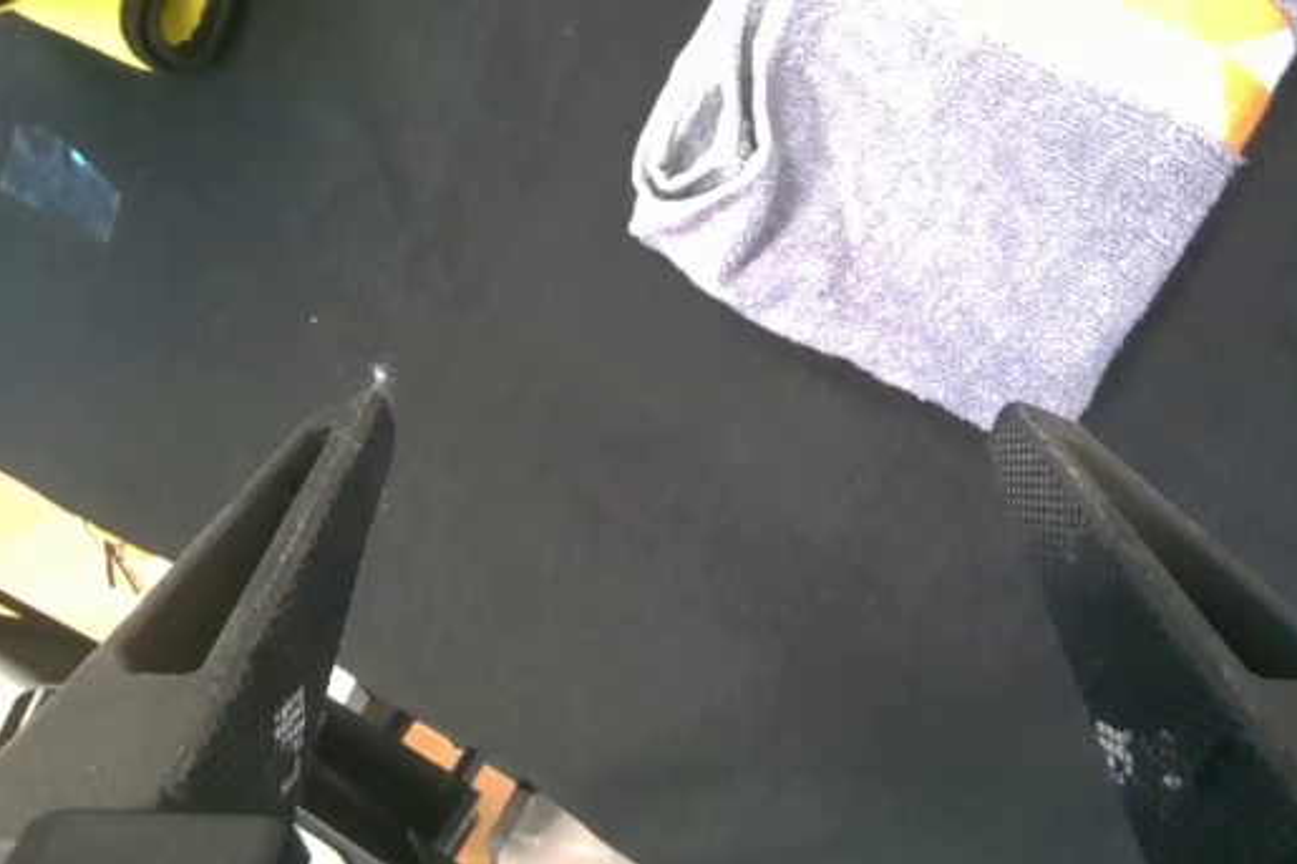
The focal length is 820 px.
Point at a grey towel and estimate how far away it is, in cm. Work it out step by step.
Pixel: (933, 167)
Opposite edges: (635, 212), (1205, 212)
Size in the image = 1205 - 635 = 570 px
Physical size ≈ 16.6 cm
Distance = focal length · physical size / size in the image = 820 · 16.6 / 570 = 23.9 cm
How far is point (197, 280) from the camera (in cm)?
35.5
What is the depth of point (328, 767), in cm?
46.6
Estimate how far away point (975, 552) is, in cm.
30.8
